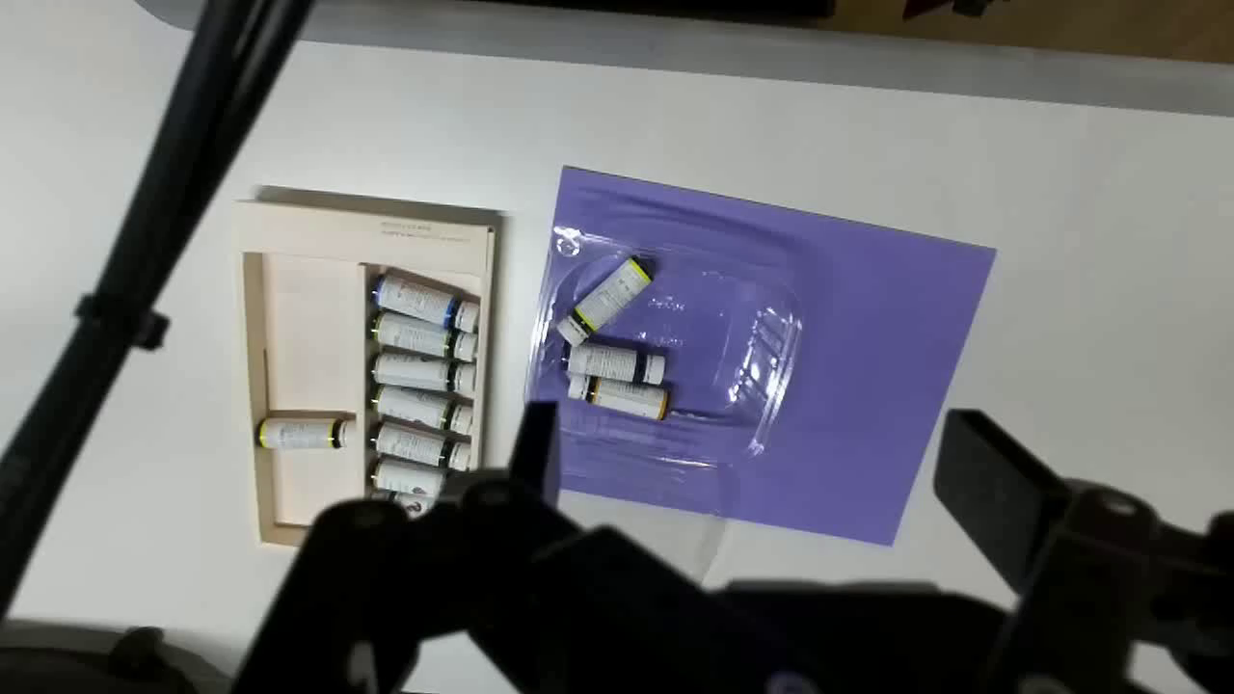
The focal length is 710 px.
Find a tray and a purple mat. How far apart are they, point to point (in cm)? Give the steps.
Tray: at (365, 232), depth ~ 50.3 cm
Purple mat: at (878, 319), depth ~ 55.0 cm
Difference in the image plane ~ 38.6 cm
Depth difference = 55.0 - 50.3 = 4.7 cm
Distance = sqrt(difference in the image plane**2 + depth difference**2) = sqrt(38.6**2 + 4.7**2) = 38.9 cm
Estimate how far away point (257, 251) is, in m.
0.51
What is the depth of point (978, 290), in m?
0.54
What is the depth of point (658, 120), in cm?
50.4
